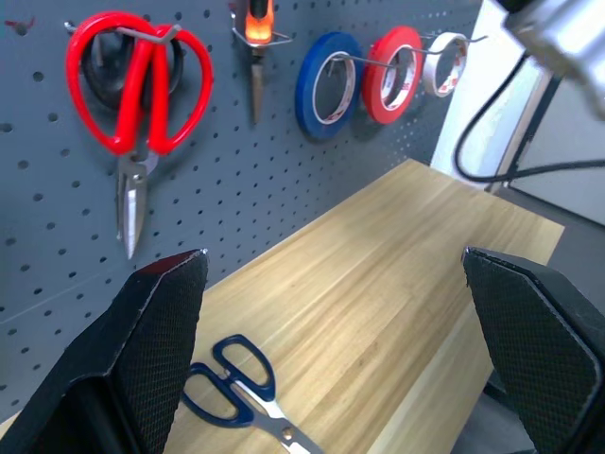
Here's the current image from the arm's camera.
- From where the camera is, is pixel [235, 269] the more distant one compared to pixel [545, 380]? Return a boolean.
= True
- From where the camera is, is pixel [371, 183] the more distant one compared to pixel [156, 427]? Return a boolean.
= True
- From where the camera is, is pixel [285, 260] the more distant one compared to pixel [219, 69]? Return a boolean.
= True
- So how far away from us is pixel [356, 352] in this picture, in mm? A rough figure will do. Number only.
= 364
